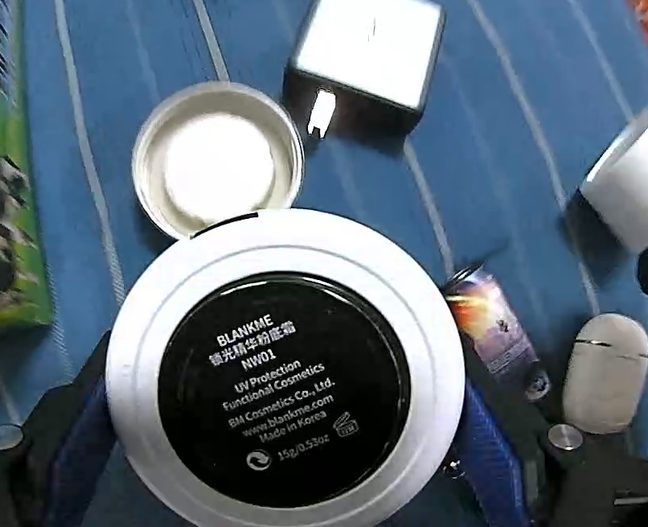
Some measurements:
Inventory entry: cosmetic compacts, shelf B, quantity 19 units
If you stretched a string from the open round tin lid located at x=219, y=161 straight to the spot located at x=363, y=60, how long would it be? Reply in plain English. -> 7.1 cm
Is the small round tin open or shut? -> The small round tin is open.
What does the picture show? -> A gripper holds a round white cosmetics container with a black label above a striped cloth, with a round tin, a white oval case and other small items around it.
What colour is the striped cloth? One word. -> Blue
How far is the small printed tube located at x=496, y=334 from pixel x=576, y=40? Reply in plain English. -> The distance is about 17.0 cm.
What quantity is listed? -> 19 units
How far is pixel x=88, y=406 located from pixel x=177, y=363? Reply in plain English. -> My estimate is 2.0 cm.
